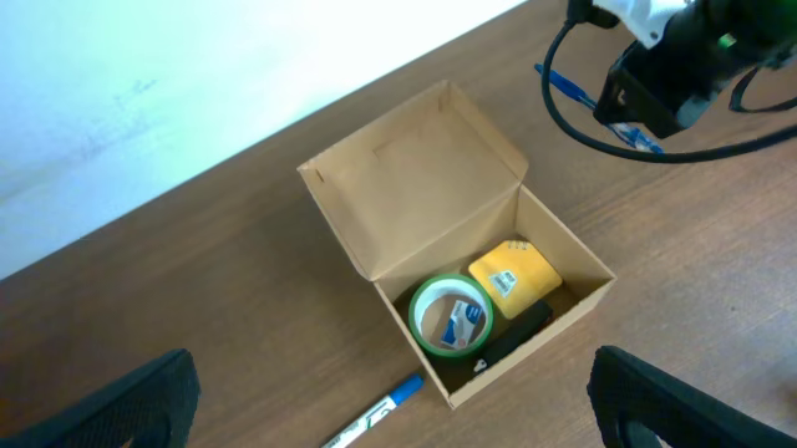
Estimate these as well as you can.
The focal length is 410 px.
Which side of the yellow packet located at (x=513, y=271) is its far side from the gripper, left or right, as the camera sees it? Right.
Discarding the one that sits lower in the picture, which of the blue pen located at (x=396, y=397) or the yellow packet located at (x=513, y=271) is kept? The yellow packet.
